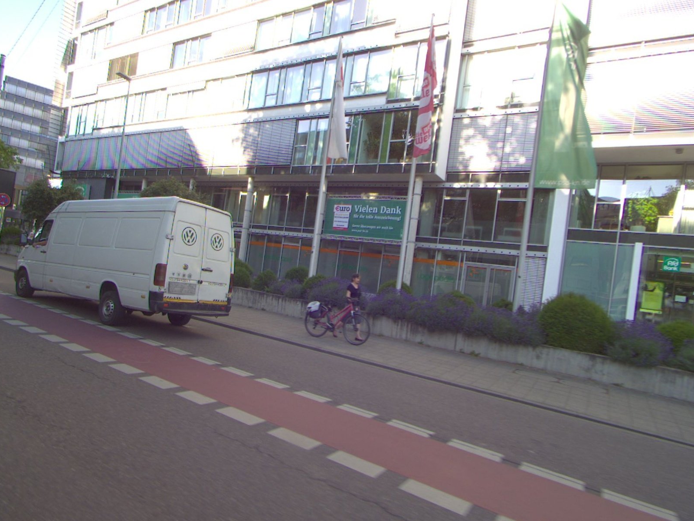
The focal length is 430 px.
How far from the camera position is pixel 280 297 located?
542 inches

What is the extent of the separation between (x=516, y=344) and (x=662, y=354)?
273 centimetres

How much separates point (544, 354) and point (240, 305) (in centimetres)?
679

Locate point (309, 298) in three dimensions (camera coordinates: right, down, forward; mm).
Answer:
(-1143, 1107, 12915)

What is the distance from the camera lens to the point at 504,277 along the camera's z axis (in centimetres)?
1978

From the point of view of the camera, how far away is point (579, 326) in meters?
9.45

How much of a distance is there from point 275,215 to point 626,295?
19332 millimetres

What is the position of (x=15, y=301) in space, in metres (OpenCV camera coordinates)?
(-7.96, 0.96, 9.93)

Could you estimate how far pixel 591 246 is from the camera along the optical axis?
60.0ft

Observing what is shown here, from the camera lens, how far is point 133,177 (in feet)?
106

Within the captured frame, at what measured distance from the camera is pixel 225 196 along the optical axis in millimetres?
29228

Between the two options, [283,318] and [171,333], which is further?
[283,318]

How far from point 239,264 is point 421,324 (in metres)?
4.95

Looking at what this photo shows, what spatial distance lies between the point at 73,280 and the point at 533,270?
1729 centimetres

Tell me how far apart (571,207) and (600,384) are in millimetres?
11760

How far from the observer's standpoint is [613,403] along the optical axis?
7.68 m

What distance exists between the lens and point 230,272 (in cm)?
860

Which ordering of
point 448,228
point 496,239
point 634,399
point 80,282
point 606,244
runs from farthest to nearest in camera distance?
point 448,228, point 496,239, point 606,244, point 80,282, point 634,399

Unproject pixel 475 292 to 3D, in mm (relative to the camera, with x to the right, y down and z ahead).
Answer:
(6007, 1477, 20363)

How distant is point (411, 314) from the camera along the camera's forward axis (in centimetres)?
1139

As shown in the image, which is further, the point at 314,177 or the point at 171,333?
the point at 314,177

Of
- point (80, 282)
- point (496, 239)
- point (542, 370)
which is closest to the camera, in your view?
point (80, 282)

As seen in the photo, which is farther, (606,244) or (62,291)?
(606,244)
